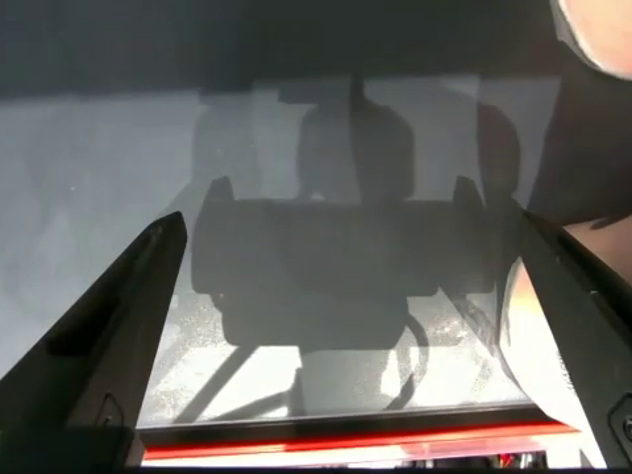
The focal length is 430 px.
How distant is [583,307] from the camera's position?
0.09 m

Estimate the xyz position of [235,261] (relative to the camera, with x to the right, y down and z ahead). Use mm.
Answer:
(-32, 10, 171)

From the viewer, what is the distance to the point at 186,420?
0.552ft

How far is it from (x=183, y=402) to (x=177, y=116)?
0.11m

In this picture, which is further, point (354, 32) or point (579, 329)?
point (354, 32)

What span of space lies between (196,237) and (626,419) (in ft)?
0.47

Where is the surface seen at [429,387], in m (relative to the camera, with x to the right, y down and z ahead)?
(0.045, 0.060, 0.170)

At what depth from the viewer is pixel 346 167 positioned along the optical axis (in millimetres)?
174

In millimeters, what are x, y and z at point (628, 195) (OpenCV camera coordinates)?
(129, -17, 176)

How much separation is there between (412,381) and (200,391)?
83mm

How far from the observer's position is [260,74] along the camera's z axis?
0.575 ft

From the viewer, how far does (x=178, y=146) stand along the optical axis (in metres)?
0.17

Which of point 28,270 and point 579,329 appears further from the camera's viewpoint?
point 28,270

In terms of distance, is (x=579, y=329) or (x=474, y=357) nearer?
(x=579, y=329)

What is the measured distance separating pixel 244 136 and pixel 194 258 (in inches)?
2.07

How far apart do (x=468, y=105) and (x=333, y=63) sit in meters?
0.06

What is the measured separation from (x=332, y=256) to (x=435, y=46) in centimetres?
9.5

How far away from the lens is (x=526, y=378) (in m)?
0.16

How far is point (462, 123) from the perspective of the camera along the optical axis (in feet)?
0.58

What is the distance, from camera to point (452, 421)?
170mm

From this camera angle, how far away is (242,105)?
17.5 centimetres
